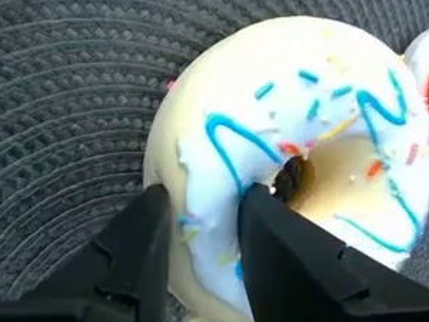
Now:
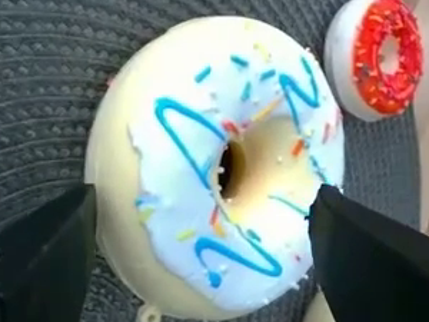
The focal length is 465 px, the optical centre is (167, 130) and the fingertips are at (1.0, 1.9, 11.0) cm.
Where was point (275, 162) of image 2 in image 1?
[347, 181]
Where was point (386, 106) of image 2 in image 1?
out of view
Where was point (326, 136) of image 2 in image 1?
[413, 156]
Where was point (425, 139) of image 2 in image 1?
out of view
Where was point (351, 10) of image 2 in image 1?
out of view
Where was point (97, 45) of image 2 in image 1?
[199, 23]
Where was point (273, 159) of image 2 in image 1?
[346, 178]
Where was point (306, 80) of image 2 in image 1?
[392, 96]
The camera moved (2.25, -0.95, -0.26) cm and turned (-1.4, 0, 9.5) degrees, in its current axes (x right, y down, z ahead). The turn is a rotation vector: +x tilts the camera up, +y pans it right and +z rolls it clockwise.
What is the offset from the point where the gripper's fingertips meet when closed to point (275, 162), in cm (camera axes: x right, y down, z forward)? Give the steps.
Match in image 1: (347, 181)
Lens distortion: small
Corrected for the turn = (347, 181) rotated by (1.4, 0, -9.5) degrees = (352, 139)
Parallax in x = 352 - 275 = 77 px
Pixels from centre = 352 - 167 = 185 px
Depth = (focal length * move right - pixels from centre * move ahead) / parallax = (465 * 2.25 - 185 * (-0.26)) / 77 = (1046.25 - (-48.1)) / 77 = 1094.35 / 77 = 14.2 cm
Right of the camera = (x - centre x) * depth / focal length = (275 - 167) * 14.2 / 465 = 3.3 cm
Down from the camera = (y - centre y) * depth / focal length = (162 - 130) * 14.2 / 465 = 1.0 cm
From the fingertips = (right, down, depth) - fingertips = (3.3, 1.0, 14.2) - (1.0, 1.9, 11.0) = (2.3, -0.9, 3.2) cm
Would closing now pinch that exact spot? no
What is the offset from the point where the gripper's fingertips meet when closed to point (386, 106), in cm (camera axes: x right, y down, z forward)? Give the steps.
Match in image 1: out of view, so can't triangulate
Depth by eye ≈ 18.0 cm
Right of the camera = (x - centre x) * depth / focal length = (386 - 167) * 18.0 / 465 = 8.5 cm
Down from the camera = (y - centre y) * depth / focal length = (106 - 130) * 18.0 / 465 = -0.9 cm
From the fingertips = (right, down, depth) - fingertips = (8.5, -0.9, 18.0) - (1.0, 1.9, 11.0) = (7.5, -2.8, 7.0) cm
Would closing now pinch that exact spot? no
